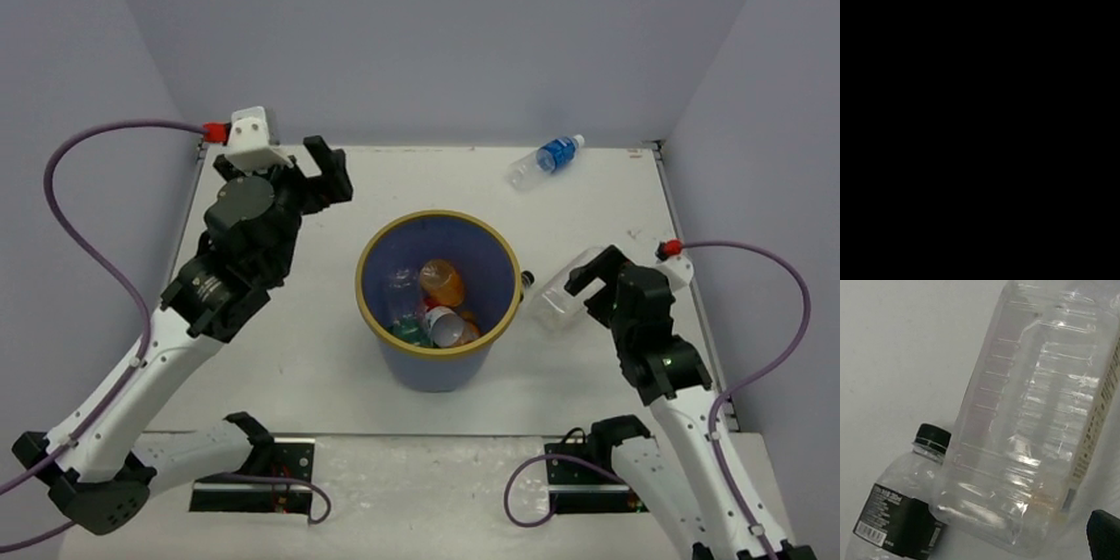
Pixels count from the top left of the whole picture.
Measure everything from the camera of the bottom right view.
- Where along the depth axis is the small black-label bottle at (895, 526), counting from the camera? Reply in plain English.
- Seen from the camera, the small black-label bottle at (895, 526) lies at a depth of 30.4 centimeters.
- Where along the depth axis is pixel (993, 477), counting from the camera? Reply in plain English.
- Seen from the camera, pixel (993, 477) lies at a depth of 25.5 centimeters.
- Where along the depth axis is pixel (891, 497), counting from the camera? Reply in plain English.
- Seen from the camera, pixel (891, 497) lies at a depth of 31.2 centimeters.
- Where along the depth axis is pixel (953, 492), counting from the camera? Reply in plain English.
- Seen from the camera, pixel (953, 492) lies at a depth of 26.2 centimeters.
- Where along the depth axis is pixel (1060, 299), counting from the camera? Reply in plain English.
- Seen from the camera, pixel (1060, 299) lies at a depth of 26.2 centimeters.
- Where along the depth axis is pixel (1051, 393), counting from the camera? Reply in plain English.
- Seen from the camera, pixel (1051, 393) lies at a depth of 25.4 centimeters.
